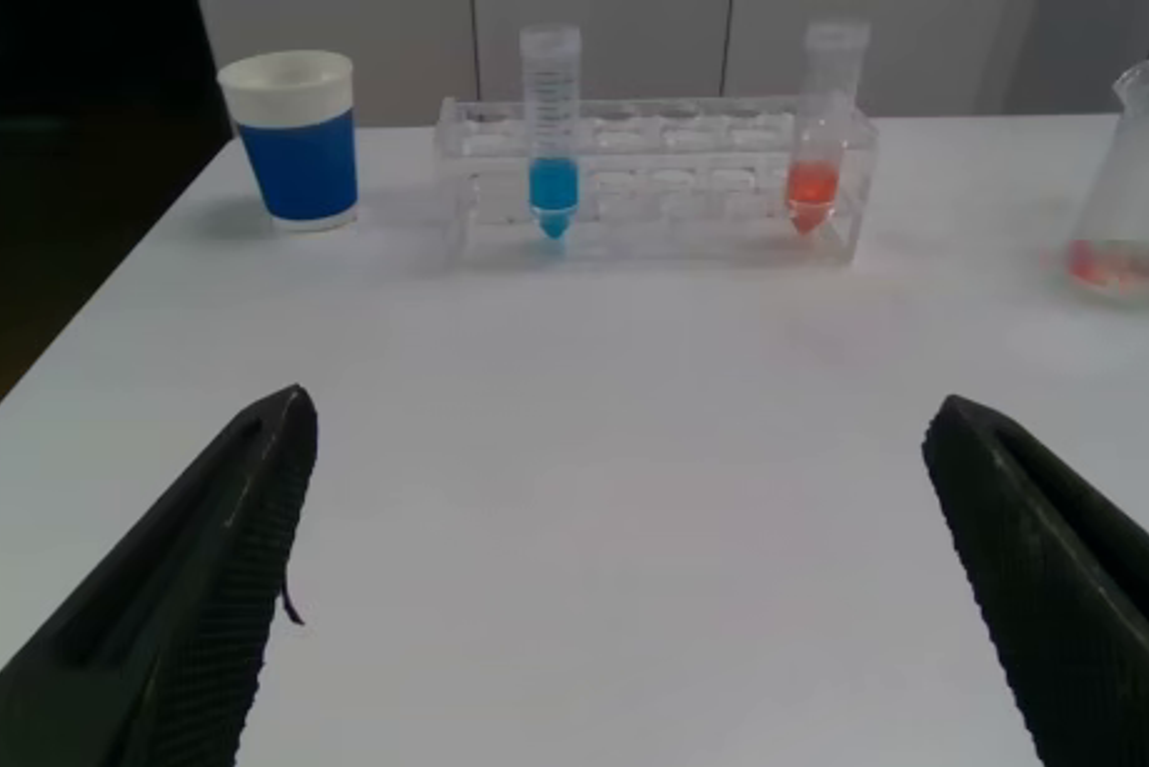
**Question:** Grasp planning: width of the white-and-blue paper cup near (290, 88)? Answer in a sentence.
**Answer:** I'd put it at 64 mm.

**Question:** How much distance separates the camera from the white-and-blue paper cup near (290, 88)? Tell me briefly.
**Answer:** 450 mm.

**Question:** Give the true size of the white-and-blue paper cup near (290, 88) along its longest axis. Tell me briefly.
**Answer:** close to 106 mm

